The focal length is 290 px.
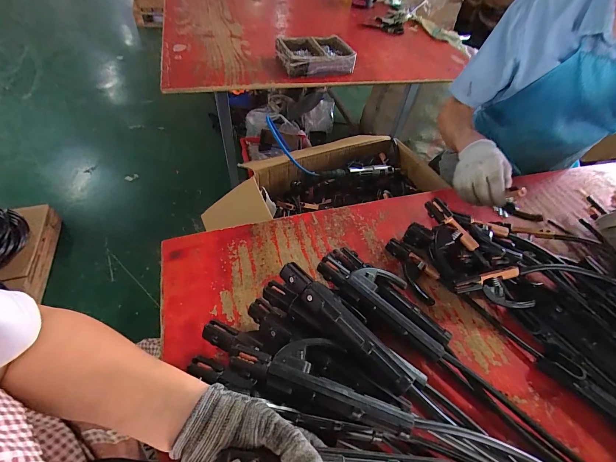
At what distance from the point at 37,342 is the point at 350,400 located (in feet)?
0.980

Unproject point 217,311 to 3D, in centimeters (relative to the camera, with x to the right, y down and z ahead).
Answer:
(-14.4, 12.7, 46.6)

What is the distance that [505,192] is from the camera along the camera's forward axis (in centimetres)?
53.3

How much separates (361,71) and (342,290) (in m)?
0.860

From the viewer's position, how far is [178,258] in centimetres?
52.7

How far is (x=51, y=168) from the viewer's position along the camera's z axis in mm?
1694

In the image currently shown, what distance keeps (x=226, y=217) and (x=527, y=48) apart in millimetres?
784

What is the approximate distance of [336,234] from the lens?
1.889 feet

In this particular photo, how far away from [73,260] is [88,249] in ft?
0.258

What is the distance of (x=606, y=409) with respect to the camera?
38.2 cm

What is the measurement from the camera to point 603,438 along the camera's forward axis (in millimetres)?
382

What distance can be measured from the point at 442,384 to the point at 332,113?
1829 millimetres

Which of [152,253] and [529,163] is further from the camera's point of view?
[152,253]

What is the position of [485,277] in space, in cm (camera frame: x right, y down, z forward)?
(26.8, 7.0, 44.4)

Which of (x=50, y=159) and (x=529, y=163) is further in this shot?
(x=50, y=159)

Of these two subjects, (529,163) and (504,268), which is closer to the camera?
(504,268)

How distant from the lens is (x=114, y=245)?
4.756 ft

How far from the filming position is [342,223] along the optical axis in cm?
59.6

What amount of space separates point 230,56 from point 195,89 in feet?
1.124

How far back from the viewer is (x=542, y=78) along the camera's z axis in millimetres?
594

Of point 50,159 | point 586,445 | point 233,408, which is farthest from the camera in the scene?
point 50,159

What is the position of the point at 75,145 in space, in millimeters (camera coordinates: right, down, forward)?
(-1412, -518, 1783)

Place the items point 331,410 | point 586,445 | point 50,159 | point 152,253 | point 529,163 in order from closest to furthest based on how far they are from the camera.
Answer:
point 331,410 → point 586,445 → point 529,163 → point 152,253 → point 50,159
